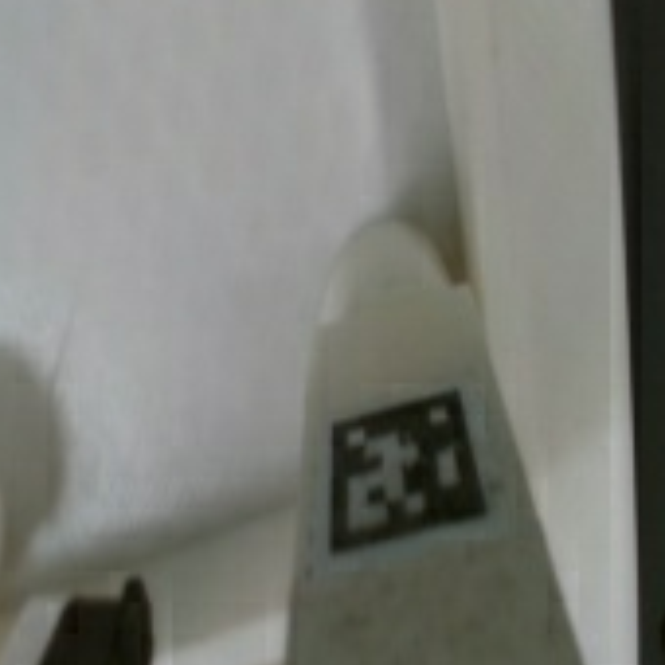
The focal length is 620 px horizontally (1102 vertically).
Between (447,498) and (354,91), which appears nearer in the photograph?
(447,498)

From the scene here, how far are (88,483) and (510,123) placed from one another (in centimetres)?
11.0

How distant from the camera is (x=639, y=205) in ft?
0.46

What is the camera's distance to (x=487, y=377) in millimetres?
96

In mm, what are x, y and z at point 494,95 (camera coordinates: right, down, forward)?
(29, -24, 109)

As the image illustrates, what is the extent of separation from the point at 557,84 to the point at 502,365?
0.104 feet

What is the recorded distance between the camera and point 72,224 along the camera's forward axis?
14.2 centimetres

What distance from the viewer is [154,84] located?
5.34 inches

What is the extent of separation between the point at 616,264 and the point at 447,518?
5.8 cm

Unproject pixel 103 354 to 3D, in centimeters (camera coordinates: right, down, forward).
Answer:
(-5.3, 0.3, 14.8)

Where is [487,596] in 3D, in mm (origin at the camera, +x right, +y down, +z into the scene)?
(18, 17, 70)

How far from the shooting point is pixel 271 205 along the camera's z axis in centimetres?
14.0

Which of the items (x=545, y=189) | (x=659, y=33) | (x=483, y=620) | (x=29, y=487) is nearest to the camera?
(x=483, y=620)

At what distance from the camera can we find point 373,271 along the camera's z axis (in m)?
0.13

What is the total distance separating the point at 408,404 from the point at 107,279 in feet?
0.27

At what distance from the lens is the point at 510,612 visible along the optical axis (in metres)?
0.07

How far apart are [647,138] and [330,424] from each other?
0.09m

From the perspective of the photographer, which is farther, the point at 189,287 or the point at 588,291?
the point at 189,287

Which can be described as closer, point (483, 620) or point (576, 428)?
point (483, 620)

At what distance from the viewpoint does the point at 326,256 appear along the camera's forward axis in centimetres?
14.2

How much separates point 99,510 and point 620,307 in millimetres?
122

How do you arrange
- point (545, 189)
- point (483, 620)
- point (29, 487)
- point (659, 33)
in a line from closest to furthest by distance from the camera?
point (483, 620), point (545, 189), point (659, 33), point (29, 487)

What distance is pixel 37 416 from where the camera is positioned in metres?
0.15
